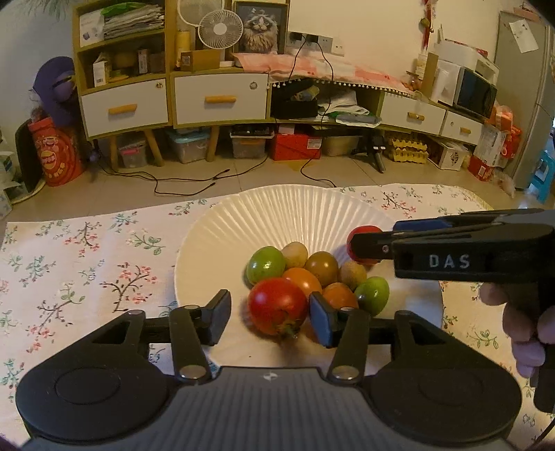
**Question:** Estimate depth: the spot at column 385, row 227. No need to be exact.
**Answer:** 238 mm.

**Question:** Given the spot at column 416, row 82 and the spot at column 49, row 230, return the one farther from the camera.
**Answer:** The spot at column 416, row 82.

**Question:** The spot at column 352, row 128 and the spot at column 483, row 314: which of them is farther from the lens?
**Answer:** The spot at column 352, row 128.

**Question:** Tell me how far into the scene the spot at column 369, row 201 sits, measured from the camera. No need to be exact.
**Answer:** 328 mm.

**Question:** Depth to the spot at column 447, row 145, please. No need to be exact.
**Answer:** 1228 mm.

